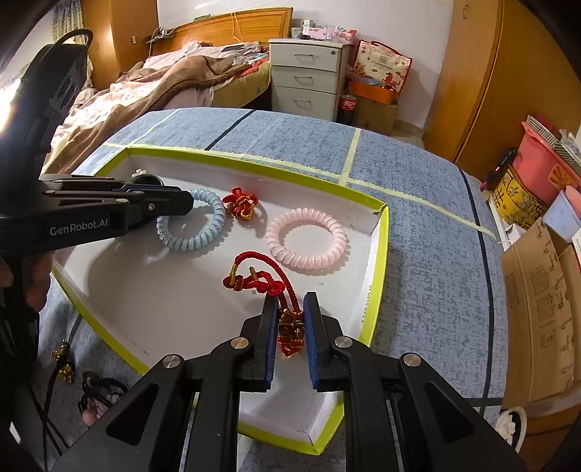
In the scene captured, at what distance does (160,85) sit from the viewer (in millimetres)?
536

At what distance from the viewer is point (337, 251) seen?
0.144 meters

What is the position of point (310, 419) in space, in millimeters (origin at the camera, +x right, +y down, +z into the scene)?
(11, 93, 91)

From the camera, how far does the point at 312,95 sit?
1.039 m

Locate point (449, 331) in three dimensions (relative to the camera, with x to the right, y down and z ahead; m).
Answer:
(0.110, 0.060, 0.116)

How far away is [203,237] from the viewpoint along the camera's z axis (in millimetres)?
147

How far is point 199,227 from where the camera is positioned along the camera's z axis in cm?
16.0

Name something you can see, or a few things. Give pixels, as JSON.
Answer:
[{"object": "pink coil hair tie", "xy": [307, 238]}, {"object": "red cord bracelet", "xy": [269, 283]}]

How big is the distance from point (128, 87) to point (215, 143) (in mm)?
1298

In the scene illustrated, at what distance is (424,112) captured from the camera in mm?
1175

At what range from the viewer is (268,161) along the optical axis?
0.210 metres

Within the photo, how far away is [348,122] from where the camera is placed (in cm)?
124.6

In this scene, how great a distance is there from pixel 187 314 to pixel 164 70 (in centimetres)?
145.0

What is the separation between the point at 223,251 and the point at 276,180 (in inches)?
2.51

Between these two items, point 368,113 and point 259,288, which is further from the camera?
point 368,113

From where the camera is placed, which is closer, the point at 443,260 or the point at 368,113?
the point at 443,260

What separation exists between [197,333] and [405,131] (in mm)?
1764

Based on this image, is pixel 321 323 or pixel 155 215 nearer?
pixel 321 323
